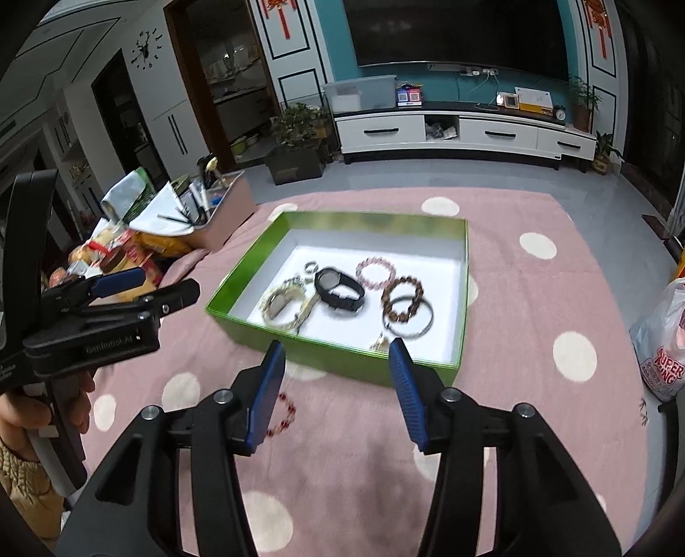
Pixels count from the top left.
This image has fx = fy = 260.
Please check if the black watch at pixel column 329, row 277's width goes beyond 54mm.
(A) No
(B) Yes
(B)

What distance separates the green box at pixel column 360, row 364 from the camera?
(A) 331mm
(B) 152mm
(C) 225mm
(C)

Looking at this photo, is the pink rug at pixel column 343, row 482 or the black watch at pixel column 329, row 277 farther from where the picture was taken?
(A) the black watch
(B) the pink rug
(A)

